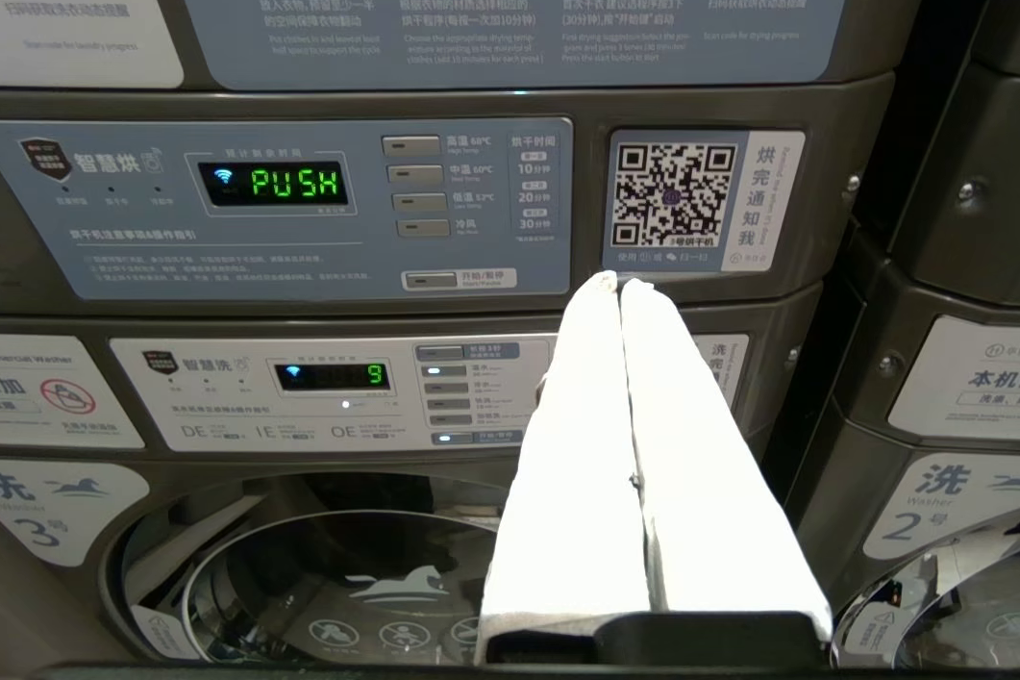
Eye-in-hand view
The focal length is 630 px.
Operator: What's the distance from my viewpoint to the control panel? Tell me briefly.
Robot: It's 325mm away.
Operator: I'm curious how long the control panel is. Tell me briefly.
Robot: I'd put the control panel at 290mm.
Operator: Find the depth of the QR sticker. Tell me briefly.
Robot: The depth is 343mm.
